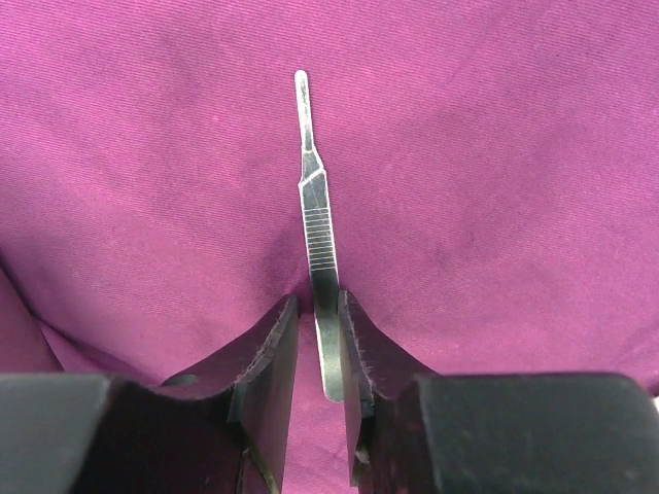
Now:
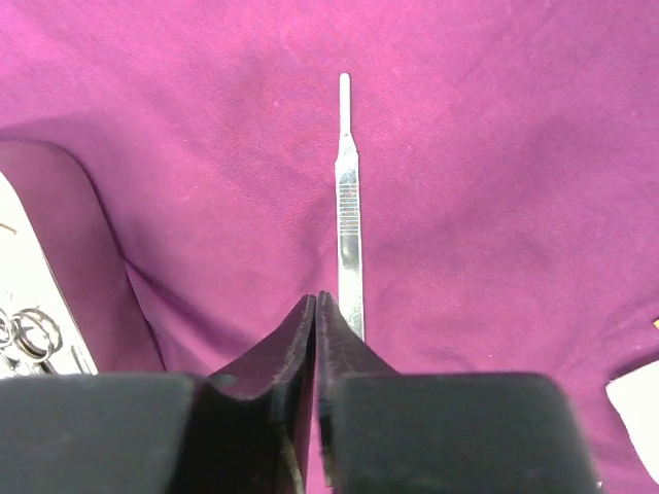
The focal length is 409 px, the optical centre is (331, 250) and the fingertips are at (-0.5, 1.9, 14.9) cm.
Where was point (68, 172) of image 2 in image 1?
out of view
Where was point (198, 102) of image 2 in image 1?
[111, 122]
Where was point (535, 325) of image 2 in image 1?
[544, 359]
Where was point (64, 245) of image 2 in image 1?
out of view
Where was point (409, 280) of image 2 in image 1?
[398, 323]
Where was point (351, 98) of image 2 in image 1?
[312, 105]
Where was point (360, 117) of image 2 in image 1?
[326, 131]
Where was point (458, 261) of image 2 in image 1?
[456, 299]
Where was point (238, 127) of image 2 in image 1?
[168, 151]
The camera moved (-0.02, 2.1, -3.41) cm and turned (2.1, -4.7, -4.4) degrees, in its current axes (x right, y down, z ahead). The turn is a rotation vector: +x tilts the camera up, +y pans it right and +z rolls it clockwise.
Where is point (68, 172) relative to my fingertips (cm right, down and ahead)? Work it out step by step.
Same point in image 1: out of view, so can't triangulate
Depth ≈ 17.1 cm
Right of the camera ≈ -11.2 cm
Down from the camera ≈ -3.3 cm
Offset = (right, down, depth) − fingertips = (-11.2, -3.3, 17.1) − (-0.5, 1.9, 14.9) = (-10.7, -5.2, 2.2) cm
Between the fingers? no
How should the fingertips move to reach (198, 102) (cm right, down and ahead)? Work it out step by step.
Same point in image 1: (111, 122)
Lens distortion: small
Without the rotation = (111, 122) rotated by (-2.1, 4.7, 4.4) degrees = (164, 128)
Parallax in x = 164 − 198 = -34 px
Pixels from centre = 164 − 331 = -167 px
Depth = (focal length × move right − pixels from centre × move ahead) / parallax = (409 × (-0.02) − (-167) × (-3.41)) / (-34) = (-8.18 − 569.47) / (-34) = -577.65 / (-34) = 17.0 cm
Right of the camera = (x − centre x) × depth / focal length = (198 − 331) × 17.0 / 409 = -5.5 cm
Down from the camera = (y − centre y) × depth / focal length = (102 − 250) × 17.0 / 409 = -6.2 cm
Offset = (right, down, depth) − fingertips = (-5.5, -6.2, 17.0) − (-0.5, 1.9, 14.9) = (-5.0, -8.1, 2.1) cm
Between the fingers? no
